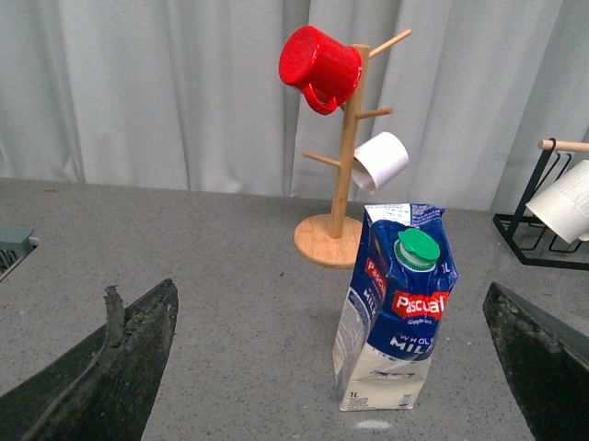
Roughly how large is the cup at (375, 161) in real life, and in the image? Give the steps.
Actual size ≈ 8.8 cm
Edges: (354, 181), (399, 141)
Apparent size = √((399 - 354)² + (181 - 141)²) = 60 px
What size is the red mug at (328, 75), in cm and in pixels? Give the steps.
Actual size ≈ 9.3 cm
Edges: (282, 52), (355, 89)
Apparent size = √((355 - 282)² + (89 - 52)²) = 82 px
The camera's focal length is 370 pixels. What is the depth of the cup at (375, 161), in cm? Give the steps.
Depth = focal length × actual size / apparent size = 370 × 8.8 / 60 = 54.3 cm
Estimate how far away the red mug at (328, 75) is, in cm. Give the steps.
Depth = focal length × actual size / apparent size = 370 × 9.3 / 82 = 42.0 cm
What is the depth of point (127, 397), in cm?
7.4
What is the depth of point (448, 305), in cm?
49.2
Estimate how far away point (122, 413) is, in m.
0.073
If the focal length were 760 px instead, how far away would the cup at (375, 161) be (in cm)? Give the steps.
Depth = focal length × actual size / apparent size = 760 × 8.8 / 60 = 111.5 cm
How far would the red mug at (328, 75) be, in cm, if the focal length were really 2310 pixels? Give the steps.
Depth = focal length × actual size / apparent size = 2310 × 9.3 / 82 = 262.0 cm
